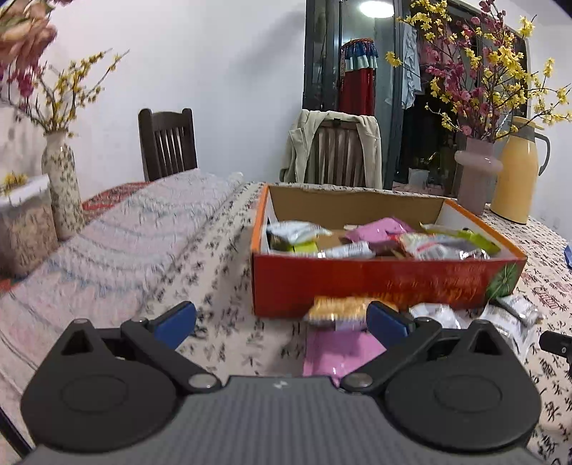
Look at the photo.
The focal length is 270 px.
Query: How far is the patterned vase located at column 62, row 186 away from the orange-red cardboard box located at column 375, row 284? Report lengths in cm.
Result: Approximately 48.4 centimetres.
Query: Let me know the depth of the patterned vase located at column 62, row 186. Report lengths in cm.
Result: About 33.3 centimetres.
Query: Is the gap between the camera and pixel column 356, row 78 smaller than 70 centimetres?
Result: No
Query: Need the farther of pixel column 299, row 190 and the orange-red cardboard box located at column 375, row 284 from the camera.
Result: Pixel column 299, row 190.
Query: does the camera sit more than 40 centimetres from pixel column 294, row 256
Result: No
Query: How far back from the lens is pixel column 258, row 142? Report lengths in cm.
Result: I'd say 182.5 centimetres.
